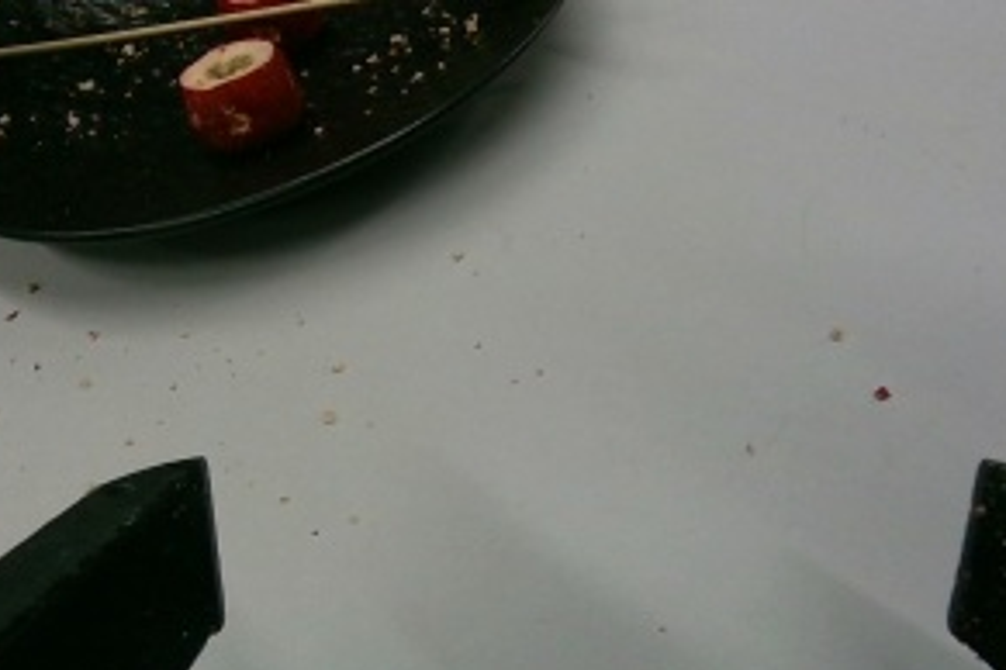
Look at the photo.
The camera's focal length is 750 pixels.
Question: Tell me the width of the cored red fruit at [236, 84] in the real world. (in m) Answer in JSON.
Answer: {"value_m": 0.03}

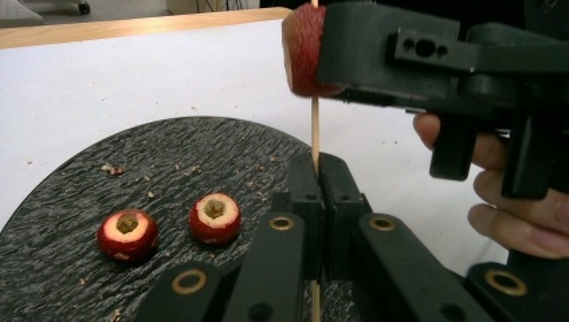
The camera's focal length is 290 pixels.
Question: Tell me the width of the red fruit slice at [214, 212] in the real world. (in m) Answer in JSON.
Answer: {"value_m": 0.03}

